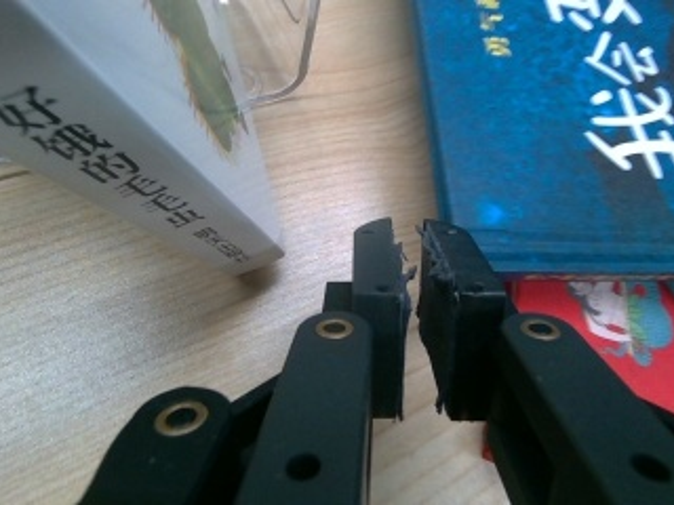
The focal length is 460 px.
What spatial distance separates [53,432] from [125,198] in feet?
0.216

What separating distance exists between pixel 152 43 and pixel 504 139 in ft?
0.286

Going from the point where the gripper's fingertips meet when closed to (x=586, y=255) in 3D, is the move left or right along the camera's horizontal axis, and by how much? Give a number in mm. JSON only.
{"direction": "right", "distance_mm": 49}

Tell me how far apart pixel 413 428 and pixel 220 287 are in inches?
2.41

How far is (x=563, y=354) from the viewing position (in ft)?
0.207

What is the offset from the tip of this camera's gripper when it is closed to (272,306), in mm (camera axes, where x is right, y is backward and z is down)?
(-33, -9, 12)

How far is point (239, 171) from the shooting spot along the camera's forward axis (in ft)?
0.305

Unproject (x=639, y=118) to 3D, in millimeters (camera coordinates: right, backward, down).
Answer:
(93, -135, -41)

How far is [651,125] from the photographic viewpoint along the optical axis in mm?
135

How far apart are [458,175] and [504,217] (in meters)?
0.015

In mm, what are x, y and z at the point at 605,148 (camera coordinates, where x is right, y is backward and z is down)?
(79, -130, -31)

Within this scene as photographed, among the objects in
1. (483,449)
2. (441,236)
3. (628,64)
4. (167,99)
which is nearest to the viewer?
(167,99)

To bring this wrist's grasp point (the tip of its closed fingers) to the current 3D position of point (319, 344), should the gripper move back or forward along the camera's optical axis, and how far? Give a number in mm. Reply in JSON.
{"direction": "back", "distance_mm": 42}

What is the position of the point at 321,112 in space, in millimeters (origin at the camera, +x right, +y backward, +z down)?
(-5, -144, -44)

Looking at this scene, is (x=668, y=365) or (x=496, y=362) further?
(x=668, y=365)

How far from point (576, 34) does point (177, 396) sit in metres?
0.160

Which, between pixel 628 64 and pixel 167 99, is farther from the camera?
pixel 628 64

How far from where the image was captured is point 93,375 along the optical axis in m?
0.108

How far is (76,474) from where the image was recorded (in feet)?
0.330

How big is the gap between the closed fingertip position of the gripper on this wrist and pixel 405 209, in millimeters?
30

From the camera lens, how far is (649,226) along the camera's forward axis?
12.0 centimetres

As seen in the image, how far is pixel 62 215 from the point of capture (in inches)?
4.72

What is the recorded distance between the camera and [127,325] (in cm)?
11.3

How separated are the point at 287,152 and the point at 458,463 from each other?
0.320 ft

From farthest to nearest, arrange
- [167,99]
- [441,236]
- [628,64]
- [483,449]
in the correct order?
1. [628,64]
2. [483,449]
3. [441,236]
4. [167,99]

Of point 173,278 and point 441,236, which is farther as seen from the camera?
point 173,278

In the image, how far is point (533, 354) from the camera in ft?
0.209
